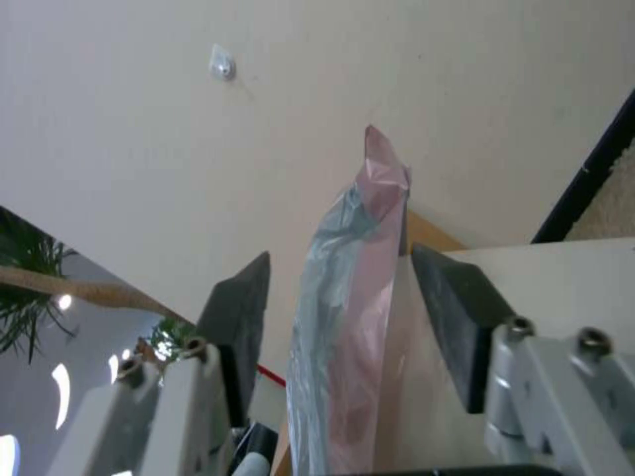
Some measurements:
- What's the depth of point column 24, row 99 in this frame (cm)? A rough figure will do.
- Approximately 80 cm
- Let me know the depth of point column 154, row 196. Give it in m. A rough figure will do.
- Approximately 0.84 m
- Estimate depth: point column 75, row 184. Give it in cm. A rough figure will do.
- Approximately 86 cm
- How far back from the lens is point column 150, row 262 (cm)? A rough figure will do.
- Approximately 91 cm
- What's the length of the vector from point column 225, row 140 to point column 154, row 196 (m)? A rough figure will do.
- Approximately 0.24 m
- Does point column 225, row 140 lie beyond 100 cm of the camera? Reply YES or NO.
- NO
